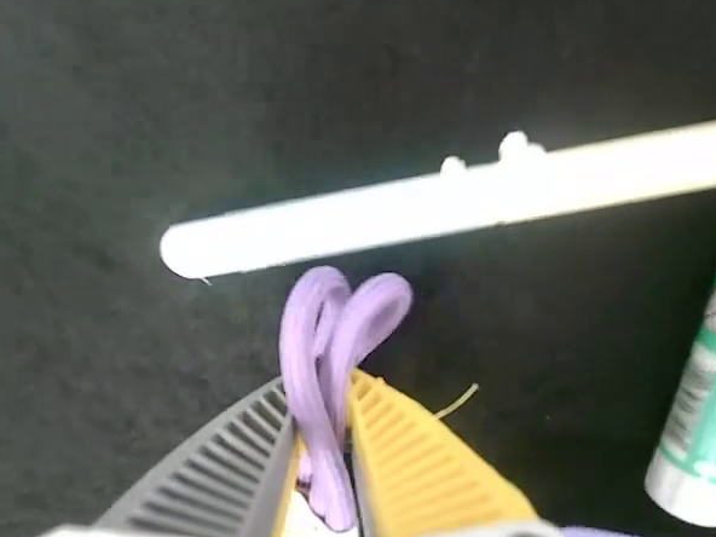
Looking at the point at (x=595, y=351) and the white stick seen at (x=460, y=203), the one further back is the point at (x=595, y=351).
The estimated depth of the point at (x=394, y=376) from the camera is 14 cm.
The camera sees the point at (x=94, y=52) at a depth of 10 cm.
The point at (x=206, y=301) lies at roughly 13 cm from the camera.
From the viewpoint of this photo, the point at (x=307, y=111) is 11 cm away.
